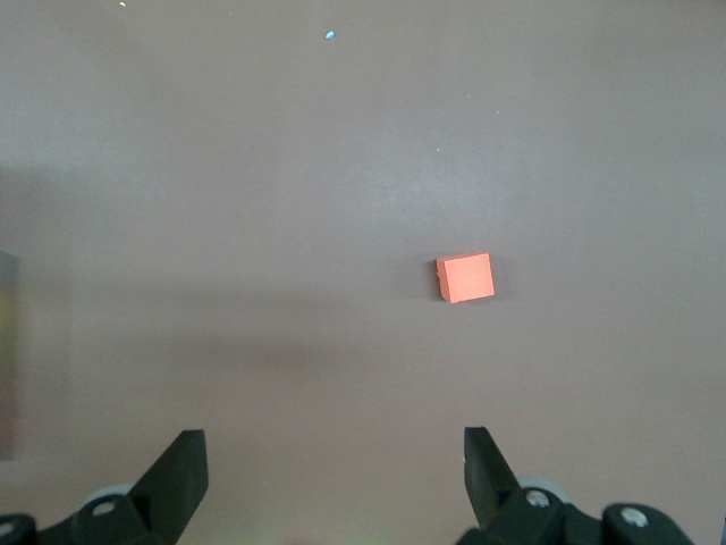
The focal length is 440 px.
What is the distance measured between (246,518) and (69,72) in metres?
0.711

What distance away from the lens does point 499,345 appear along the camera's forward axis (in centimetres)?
67.1

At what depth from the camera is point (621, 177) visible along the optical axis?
649mm

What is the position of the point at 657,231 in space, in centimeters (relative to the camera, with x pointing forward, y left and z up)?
(65.7, -44.1, 6.5)

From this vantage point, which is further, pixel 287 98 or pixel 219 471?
pixel 219 471

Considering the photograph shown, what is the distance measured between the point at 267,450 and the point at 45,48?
661 mm

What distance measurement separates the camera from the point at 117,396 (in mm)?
662

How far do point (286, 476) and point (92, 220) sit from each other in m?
0.482

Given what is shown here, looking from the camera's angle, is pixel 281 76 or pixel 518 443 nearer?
pixel 281 76

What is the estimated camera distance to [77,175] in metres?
0.628

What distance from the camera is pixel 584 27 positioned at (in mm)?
627

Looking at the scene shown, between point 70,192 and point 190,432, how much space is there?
0.611m

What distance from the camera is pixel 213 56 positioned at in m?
0.617

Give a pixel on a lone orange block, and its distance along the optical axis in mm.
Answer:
[467, 277], 598 mm

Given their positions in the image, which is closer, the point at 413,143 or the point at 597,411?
the point at 413,143

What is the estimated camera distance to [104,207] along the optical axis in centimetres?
63.3

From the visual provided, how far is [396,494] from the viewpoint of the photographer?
690 millimetres

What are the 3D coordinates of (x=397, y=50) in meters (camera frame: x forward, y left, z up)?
(0.624, -0.046, 0.320)
